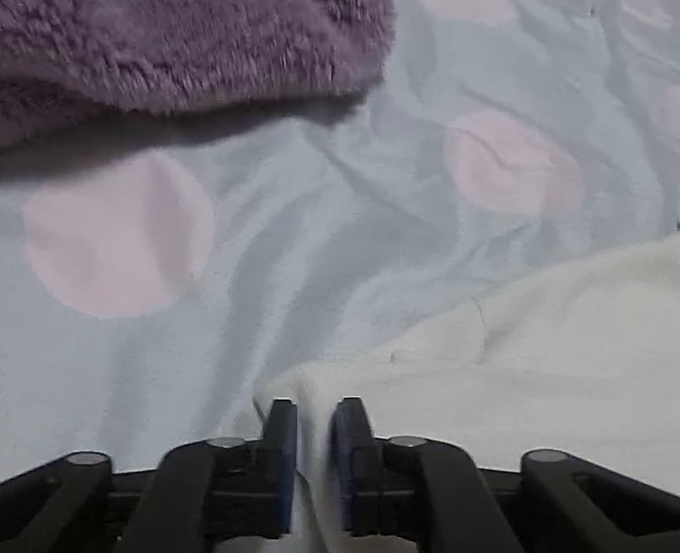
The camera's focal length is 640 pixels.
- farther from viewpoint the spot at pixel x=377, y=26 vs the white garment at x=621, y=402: the spot at pixel x=377, y=26
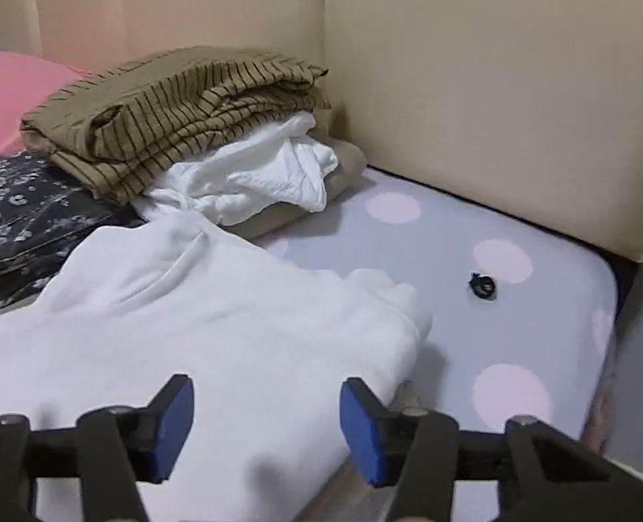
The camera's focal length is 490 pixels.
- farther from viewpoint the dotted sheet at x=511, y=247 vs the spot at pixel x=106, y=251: the dotted sheet at x=511, y=247
